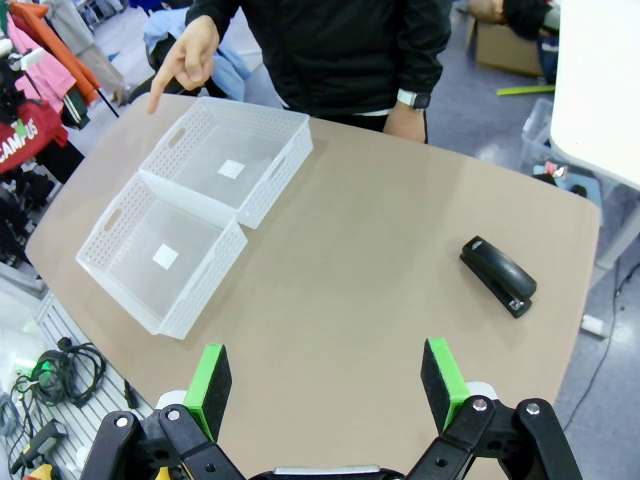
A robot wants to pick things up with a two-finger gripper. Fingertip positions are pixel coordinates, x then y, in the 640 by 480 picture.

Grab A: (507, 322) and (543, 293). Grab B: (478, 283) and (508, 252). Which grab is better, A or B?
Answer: B

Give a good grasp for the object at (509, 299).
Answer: [[480, 292], [518, 257]]

